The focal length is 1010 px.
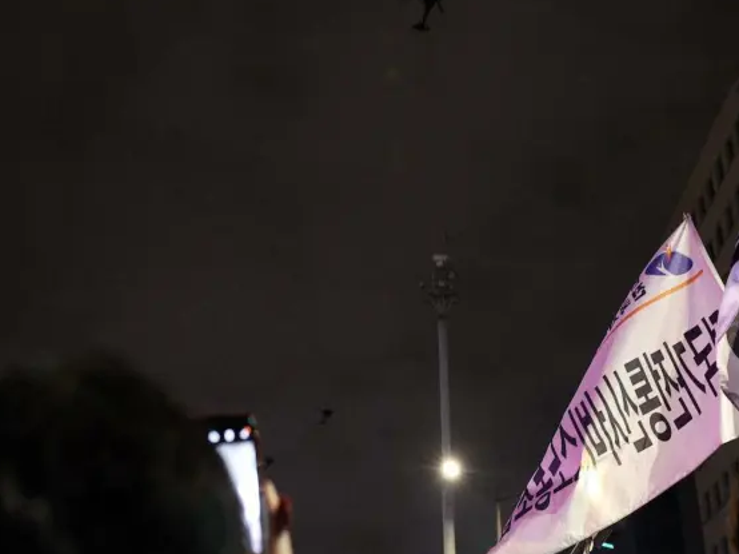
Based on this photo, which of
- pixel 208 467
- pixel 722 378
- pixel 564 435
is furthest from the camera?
pixel 564 435

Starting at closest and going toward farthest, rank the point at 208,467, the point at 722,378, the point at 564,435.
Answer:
the point at 208,467 < the point at 722,378 < the point at 564,435

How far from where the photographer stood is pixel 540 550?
8.52 meters

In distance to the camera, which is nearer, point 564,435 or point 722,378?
point 722,378

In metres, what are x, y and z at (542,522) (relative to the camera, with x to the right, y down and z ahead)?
(1.47, 2.08, 8.48)

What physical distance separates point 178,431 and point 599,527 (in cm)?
709

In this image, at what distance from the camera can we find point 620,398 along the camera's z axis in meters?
8.16

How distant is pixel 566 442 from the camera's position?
8579 millimetres

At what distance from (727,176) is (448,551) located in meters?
43.7

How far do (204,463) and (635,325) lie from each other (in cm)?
723

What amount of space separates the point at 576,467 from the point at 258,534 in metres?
6.58

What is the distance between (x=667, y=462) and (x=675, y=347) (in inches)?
36.8

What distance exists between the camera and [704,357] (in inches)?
305

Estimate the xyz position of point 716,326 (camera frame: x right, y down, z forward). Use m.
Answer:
(2.62, 0.37, 7.45)

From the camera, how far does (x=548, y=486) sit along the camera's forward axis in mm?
8723

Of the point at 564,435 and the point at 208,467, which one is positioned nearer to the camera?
the point at 208,467

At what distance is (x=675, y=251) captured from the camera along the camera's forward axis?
27.4 ft

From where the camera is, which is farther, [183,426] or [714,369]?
[714,369]

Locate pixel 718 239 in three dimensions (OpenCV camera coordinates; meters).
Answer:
(21.93, -2.34, 62.13)

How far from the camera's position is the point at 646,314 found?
8323mm

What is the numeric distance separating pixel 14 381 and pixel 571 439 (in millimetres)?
7406

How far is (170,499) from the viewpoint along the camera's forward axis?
4.86ft

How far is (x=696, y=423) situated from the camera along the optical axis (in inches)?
299
